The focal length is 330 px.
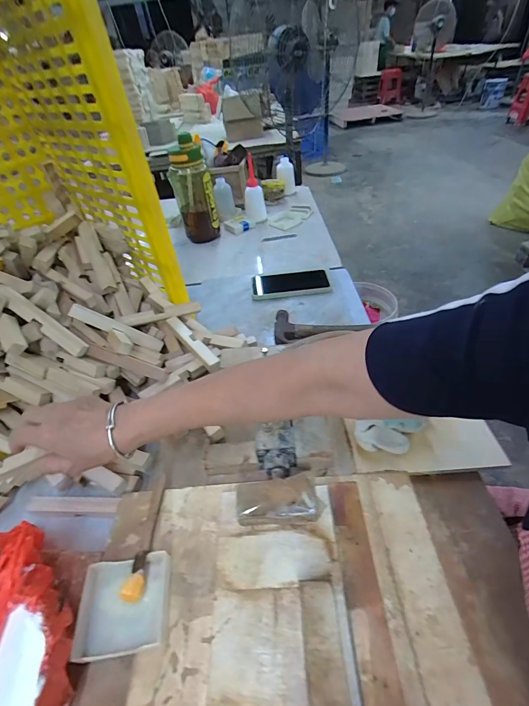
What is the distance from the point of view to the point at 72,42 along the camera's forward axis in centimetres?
38.0

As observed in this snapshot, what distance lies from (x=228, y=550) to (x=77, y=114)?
577 mm

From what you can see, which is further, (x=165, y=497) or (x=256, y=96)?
(x=256, y=96)

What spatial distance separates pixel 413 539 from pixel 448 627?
67 mm

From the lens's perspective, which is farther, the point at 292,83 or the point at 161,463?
the point at 292,83

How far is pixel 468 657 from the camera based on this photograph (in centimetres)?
26.3

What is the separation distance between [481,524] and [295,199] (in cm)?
102.4

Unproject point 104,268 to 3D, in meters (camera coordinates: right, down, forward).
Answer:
(-0.274, -0.144, 0.573)

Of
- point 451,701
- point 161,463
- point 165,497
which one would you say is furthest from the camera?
point 161,463

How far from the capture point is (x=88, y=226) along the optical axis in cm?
58.6

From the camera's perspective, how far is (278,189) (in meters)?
1.069

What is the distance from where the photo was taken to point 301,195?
113.2 centimetres

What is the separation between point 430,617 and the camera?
282mm

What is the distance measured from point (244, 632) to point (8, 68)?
31.18 inches

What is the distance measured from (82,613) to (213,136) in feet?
8.271

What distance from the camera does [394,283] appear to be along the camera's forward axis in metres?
1.922

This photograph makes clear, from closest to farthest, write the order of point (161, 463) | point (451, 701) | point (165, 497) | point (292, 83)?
point (451, 701), point (165, 497), point (161, 463), point (292, 83)

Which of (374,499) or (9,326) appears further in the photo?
(9,326)

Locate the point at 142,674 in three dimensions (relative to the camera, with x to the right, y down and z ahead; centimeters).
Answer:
(-10.0, 26.4, 27.6)

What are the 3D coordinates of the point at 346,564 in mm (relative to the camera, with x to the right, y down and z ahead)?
(73, 190, 301)

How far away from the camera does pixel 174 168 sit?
820 millimetres

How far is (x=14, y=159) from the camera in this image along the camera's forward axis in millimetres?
567

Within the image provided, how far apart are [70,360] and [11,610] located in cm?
29.8
